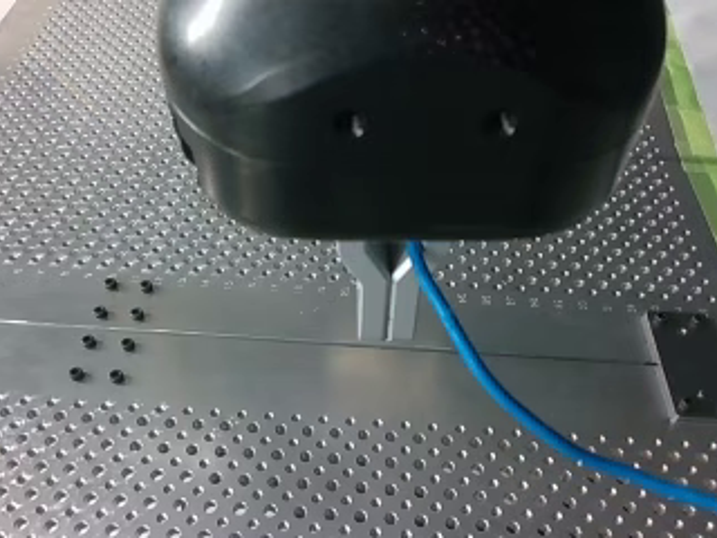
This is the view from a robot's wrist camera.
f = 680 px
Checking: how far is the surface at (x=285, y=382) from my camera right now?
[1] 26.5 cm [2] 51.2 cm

2

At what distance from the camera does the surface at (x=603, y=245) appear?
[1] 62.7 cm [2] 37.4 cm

1

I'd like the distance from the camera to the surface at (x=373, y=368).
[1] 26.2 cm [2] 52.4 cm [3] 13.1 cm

2

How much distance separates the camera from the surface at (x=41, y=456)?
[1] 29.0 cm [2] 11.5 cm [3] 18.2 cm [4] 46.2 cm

4

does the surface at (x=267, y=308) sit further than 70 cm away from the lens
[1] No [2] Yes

1

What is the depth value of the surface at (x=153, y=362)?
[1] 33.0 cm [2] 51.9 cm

2

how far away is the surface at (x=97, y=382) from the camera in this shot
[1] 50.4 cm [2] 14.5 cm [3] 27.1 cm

1

